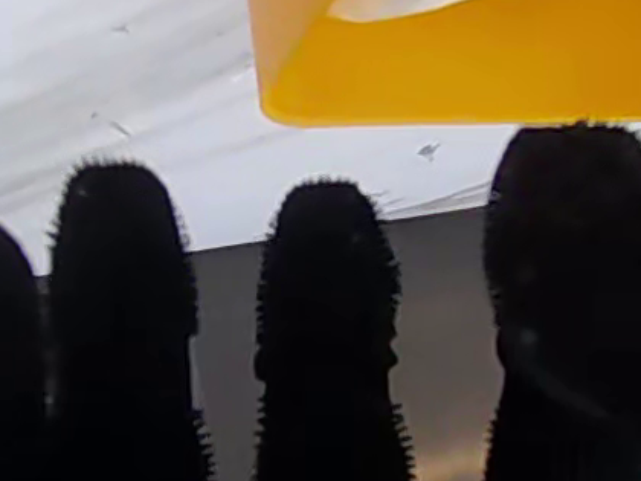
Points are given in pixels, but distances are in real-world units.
Q: Please compute the straight-line distance between the spot at (208, 205) and the spot at (31, 77).
A: 16.4 centimetres
Q: Please compute the straight-line distance between the spot at (151, 92) and the spot at (498, 132).
A: 17.4 centimetres
Q: Please compute the straight-line distance between the spot at (74, 23) and the spot at (37, 118).
A: 6.2 centimetres
